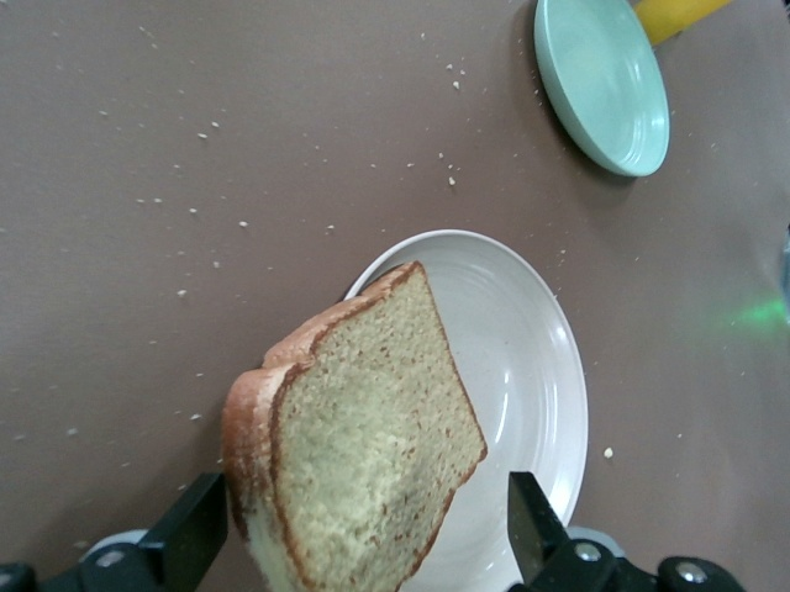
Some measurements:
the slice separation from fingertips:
1.0 in
